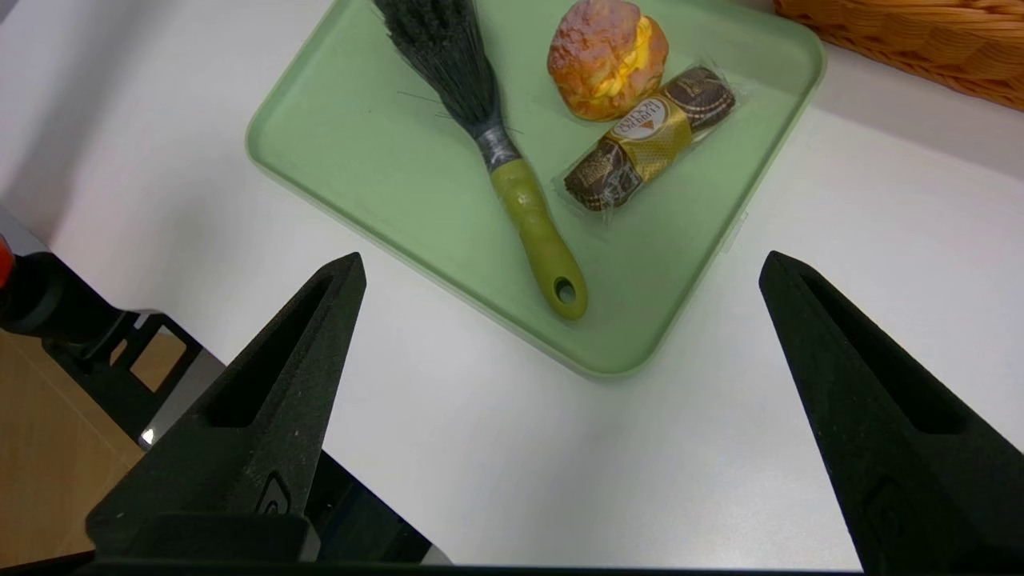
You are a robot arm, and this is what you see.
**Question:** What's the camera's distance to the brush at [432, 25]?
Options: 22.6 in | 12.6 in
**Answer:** 12.6 in

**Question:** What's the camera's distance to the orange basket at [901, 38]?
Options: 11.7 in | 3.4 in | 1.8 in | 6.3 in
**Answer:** 11.7 in

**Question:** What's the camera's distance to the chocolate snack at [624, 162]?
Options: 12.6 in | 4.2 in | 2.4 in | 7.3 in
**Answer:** 12.6 in

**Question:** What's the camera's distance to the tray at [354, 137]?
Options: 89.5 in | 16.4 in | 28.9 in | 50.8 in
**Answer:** 16.4 in

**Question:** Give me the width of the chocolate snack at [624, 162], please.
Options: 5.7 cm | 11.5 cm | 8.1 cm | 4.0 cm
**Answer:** 4.0 cm

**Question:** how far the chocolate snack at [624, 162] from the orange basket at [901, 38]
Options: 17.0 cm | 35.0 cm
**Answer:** 17.0 cm

